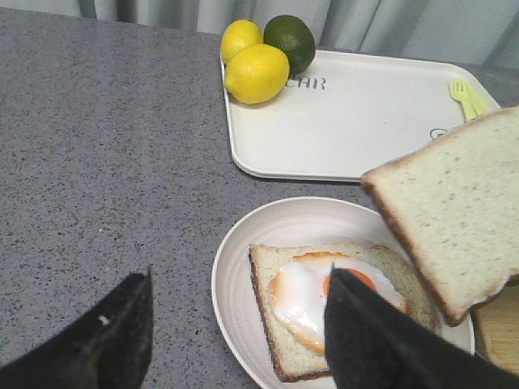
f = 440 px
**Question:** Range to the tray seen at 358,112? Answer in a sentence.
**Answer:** The tray seen at 358,112 sits 56.2 cm from the camera.

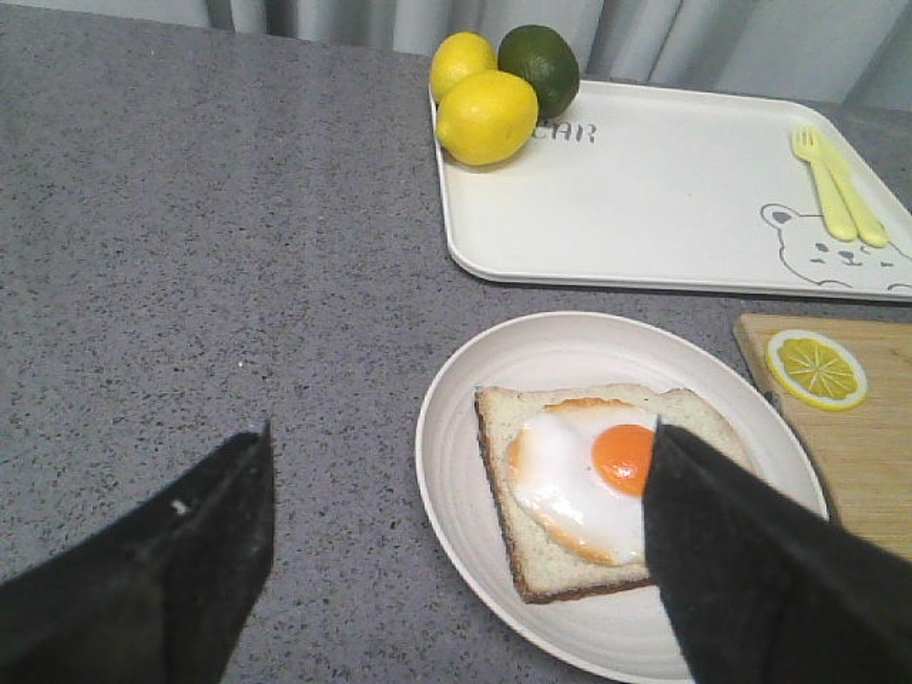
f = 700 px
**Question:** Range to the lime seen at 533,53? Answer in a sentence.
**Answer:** The lime seen at 533,53 sits 55.0 cm from the camera.

